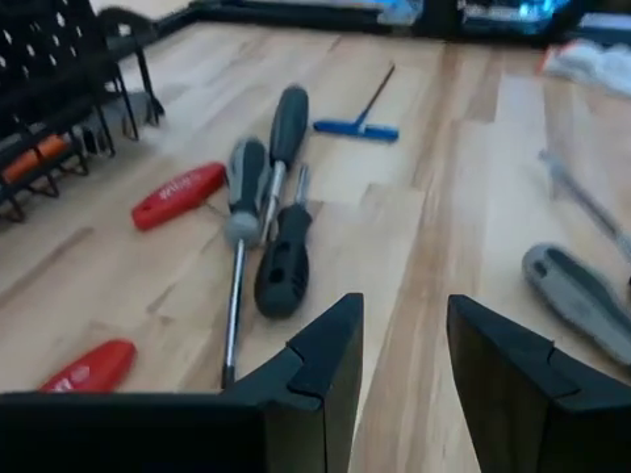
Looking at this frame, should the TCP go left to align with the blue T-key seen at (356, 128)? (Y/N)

Y

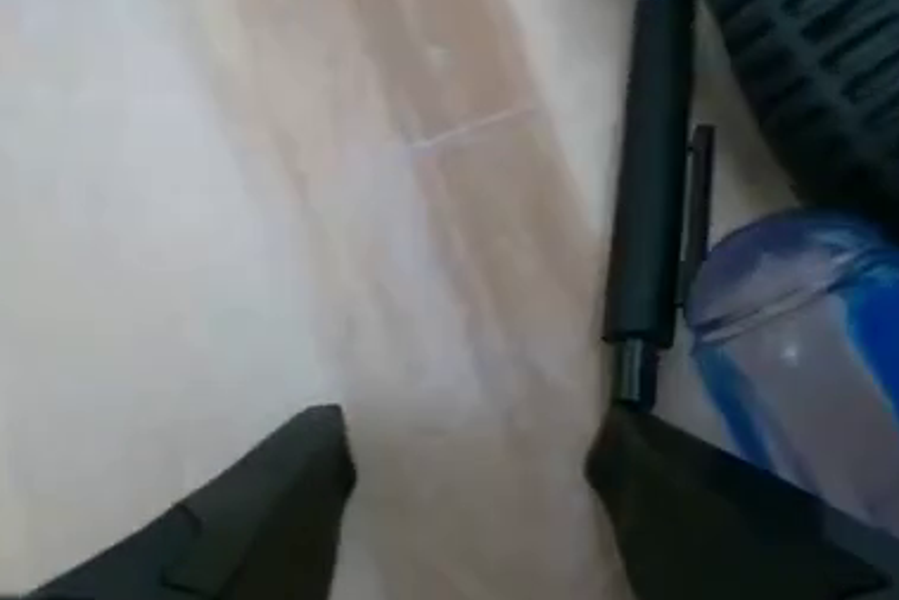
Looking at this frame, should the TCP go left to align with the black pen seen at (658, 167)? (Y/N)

N

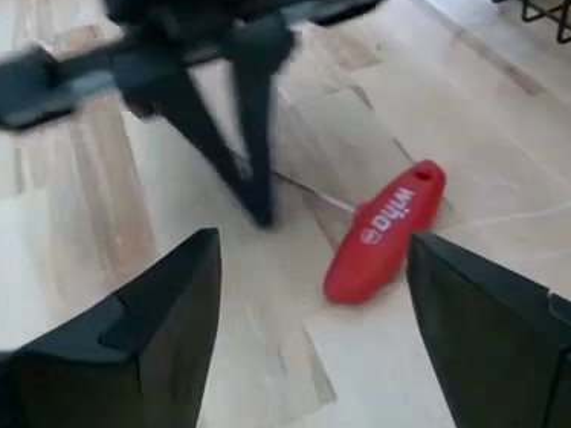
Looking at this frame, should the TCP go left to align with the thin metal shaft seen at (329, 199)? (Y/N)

N

